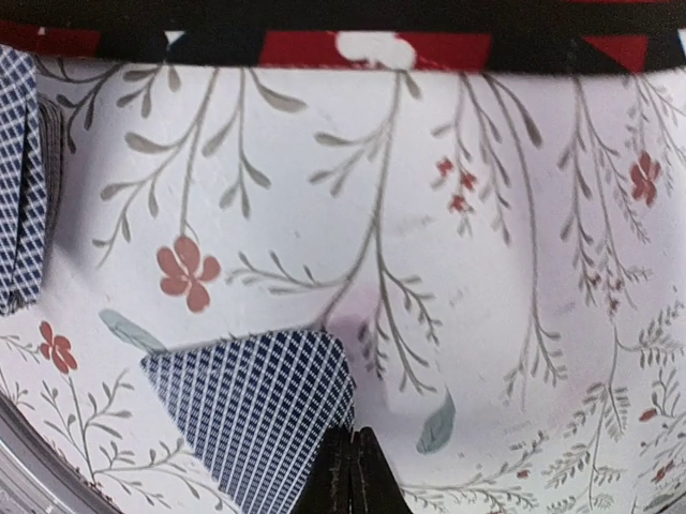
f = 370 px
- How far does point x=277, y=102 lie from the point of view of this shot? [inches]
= 2.8
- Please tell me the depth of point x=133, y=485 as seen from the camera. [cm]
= 11.4
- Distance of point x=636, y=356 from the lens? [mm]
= 94
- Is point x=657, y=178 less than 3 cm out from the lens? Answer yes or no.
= No.
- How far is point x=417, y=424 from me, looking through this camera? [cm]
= 9.8
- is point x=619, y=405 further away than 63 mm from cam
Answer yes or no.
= Yes.
